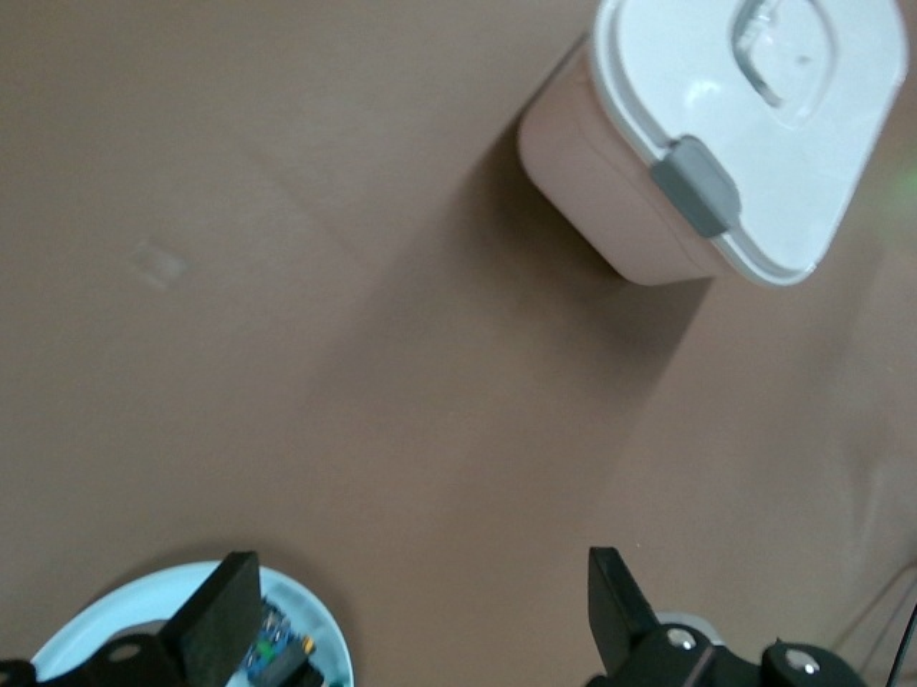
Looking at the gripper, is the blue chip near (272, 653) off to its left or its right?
Left.

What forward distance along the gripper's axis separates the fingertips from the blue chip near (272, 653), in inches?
5.7 inches.

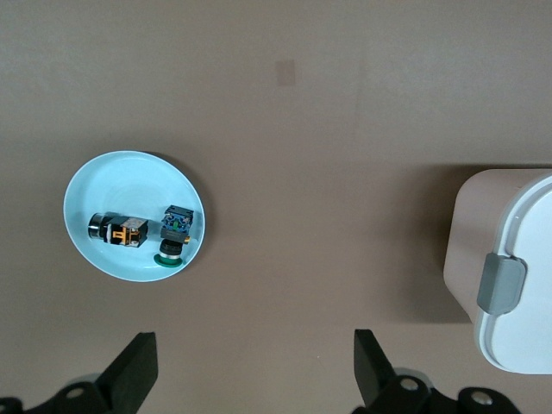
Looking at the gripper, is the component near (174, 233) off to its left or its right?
Left.

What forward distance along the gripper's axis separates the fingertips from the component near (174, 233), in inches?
10.8 inches.

